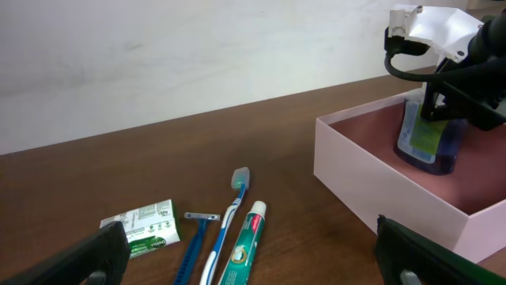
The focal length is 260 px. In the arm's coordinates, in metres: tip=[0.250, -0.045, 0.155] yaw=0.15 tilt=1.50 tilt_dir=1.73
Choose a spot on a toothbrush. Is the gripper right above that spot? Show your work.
Toothbrush: pixel (241, 173)
Going straight down, the gripper lands: below the image
Gap right in the image ~ -0.031 m
Gap up in the image ~ 0.239 m
Image right, in the arm's axes = (cos(yaw), sin(yaw)) = (cos(0.15), sin(0.15)) = (0.989, 0.149)
Image up, in the arm's axes = (-sin(yaw), cos(yaw)) = (-0.149, 0.989)
Move = gap right * image right + gap up * image up = -0.031 * (0.989, 0.149) + 0.239 * (-0.149, 0.989) = (-0.066, 0.232) m
Target = tip + move = (0.250, -0.045) + (-0.066, 0.232) = (0.184, 0.187) m
Distance to move = sqrt((-0.066)**2 + 0.232**2) = 0.241 m
Lined up (within 0.02 m)? 0.241 >= 0.02, so no
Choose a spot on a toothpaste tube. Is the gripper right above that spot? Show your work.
Toothpaste tube: pixel (236, 273)
Going straight down, the gripper lands: below the image
Gap right in the image ~ -0.030 m
Gap up in the image ~ 0.082 m
Image right, in the arm's axes = (cos(yaw), sin(yaw)) = (cos(0.15), sin(0.15)) = (0.989, 0.149)
Image up, in the arm's axes = (-sin(yaw), cos(yaw)) = (-0.149, 0.989)
Move = gap right * image right + gap up * image up = -0.030 * (0.989, 0.149) + 0.082 * (-0.149, 0.989) = (-0.042, 0.077) m
Target = tip + move = (0.250, -0.045) + (-0.042, 0.077) = (0.208, 0.032) m
Distance to move = sqrt((-0.042)**2 + 0.077**2) = 0.088 m
Lined up (within 0.02 m)? 0.088 >= 0.02, so no
